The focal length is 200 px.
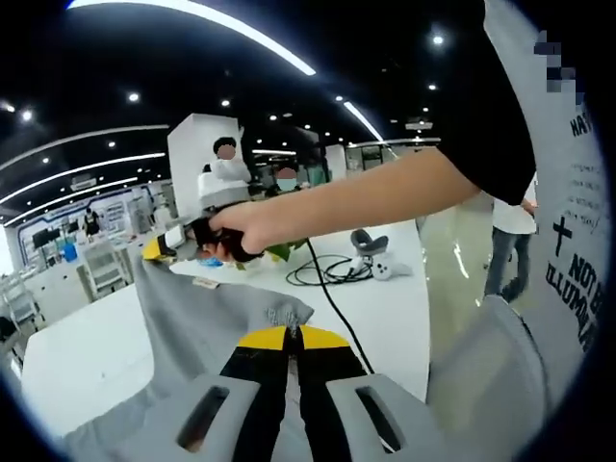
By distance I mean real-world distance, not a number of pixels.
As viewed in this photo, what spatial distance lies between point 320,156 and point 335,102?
2.776m

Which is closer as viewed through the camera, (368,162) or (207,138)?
(207,138)

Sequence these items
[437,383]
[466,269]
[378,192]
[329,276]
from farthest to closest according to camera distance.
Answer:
[466,269] → [329,276] → [437,383] → [378,192]

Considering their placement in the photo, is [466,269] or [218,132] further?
[218,132]

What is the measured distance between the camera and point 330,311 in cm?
50.4

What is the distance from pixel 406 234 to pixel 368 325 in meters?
0.743

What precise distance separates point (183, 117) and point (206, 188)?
4150 mm

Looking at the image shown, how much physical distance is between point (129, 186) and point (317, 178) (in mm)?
5890

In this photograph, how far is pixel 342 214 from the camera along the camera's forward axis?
0.208 m

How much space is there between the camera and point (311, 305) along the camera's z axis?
0.541 m

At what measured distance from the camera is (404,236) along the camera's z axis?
98.4 cm

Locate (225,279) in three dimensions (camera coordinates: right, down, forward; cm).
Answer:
(-30.4, 17.8, 76.3)

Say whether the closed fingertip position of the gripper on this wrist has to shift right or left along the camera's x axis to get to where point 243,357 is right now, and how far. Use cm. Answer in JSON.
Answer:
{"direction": "left", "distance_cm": 2.3}

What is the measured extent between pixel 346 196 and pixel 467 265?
288.4 cm

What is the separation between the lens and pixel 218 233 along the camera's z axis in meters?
0.258

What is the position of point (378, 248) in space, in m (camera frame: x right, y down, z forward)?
(0.301, 0.054, 0.761)

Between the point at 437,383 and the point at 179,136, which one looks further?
the point at 179,136

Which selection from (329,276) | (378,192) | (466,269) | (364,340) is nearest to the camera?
(378,192)

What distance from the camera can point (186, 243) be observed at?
0.783 feet

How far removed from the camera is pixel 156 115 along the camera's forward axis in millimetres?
2520

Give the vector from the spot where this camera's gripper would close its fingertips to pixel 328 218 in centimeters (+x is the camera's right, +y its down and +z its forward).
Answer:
(3.0, -6.7, 8.8)

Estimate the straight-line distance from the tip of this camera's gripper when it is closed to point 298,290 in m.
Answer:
0.519

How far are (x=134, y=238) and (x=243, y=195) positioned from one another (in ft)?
9.522

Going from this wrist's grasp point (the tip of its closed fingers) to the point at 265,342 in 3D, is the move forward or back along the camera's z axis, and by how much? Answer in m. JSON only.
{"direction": "back", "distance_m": 0.035}

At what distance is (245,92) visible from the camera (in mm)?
2917

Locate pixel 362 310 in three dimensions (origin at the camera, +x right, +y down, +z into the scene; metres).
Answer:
(0.154, 0.193, 0.482)

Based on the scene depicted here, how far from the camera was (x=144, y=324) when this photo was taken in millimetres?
455
